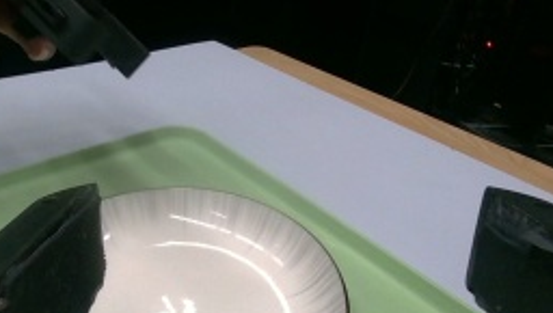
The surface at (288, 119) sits 511 mm from the camera.
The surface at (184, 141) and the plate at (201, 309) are 208 mm apart.
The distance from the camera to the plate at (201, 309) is 260 mm.
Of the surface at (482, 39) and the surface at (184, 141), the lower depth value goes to the surface at (184, 141).
